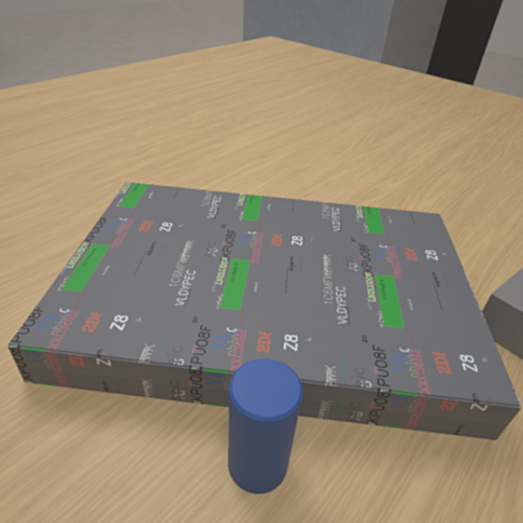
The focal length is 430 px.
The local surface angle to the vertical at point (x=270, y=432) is 0 deg.
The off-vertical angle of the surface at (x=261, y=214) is 90 deg.
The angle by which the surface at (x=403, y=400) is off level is 90 deg.
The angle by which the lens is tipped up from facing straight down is 51 deg.
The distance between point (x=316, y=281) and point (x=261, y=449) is 12cm.
